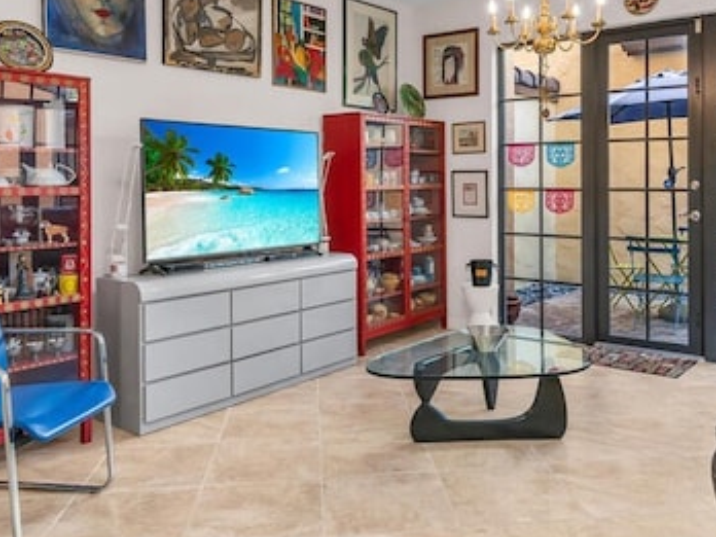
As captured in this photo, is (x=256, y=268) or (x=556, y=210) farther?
(x=556, y=210)

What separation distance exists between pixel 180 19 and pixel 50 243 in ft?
5.05

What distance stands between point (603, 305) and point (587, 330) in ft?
0.73

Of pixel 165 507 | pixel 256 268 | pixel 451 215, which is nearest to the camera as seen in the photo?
pixel 165 507

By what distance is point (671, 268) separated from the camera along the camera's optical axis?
471 cm

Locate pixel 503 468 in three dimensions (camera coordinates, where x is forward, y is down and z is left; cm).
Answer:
(302, 84, -63)

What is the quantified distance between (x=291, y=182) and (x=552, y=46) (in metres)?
2.04

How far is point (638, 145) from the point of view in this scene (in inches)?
186

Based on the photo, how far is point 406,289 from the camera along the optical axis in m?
5.41

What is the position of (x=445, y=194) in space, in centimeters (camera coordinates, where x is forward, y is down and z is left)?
(572, -63, -74)

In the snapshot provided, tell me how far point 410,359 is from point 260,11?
256cm

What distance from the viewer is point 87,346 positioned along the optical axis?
351 cm

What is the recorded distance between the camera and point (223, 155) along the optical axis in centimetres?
407

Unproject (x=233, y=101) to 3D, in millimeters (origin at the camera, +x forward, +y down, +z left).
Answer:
(4405, -1081, 791)

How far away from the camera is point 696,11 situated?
4.31 metres

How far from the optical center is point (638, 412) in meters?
3.62

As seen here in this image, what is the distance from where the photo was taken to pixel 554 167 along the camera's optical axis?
5.17 metres

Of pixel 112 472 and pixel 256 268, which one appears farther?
pixel 256 268

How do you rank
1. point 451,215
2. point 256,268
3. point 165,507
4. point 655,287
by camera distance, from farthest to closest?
point 451,215
point 655,287
point 256,268
point 165,507

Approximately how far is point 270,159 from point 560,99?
7.54 ft

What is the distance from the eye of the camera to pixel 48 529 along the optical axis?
8.67 ft

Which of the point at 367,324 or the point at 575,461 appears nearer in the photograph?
the point at 575,461

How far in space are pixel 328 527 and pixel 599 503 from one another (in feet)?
3.37
